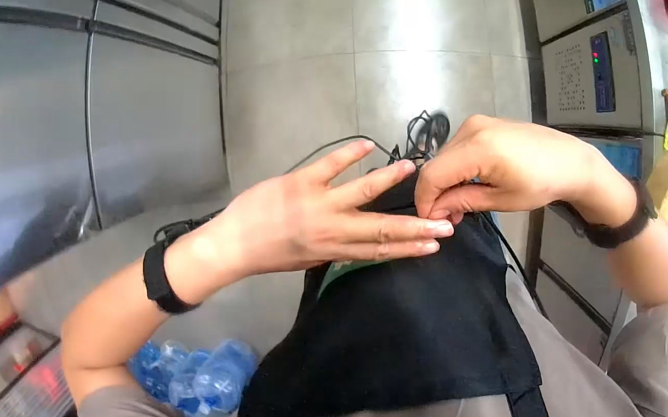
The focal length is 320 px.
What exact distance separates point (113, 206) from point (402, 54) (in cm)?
126.0

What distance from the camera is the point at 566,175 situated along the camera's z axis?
6.37 inches

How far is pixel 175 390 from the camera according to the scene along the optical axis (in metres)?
1.48

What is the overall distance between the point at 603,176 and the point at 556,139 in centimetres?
4.9

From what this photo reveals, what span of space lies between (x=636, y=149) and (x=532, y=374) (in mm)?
838

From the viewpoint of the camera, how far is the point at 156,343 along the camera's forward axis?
75.03 inches

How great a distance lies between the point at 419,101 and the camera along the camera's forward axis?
1285 mm

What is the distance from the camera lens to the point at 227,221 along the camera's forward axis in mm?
220

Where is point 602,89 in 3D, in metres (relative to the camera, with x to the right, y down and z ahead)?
(0.793, -0.394, 0.655)

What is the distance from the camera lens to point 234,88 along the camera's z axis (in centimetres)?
144.9

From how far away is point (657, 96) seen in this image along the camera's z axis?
0.42 m

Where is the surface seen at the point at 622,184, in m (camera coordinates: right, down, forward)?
(0.212, -0.024, 0.162)

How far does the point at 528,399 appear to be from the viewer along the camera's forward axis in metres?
0.14

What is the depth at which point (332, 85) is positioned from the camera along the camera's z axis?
138.0cm

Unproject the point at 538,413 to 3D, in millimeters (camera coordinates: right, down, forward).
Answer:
(119, 123, 130)

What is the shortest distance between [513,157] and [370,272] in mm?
179

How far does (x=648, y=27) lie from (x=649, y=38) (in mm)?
32
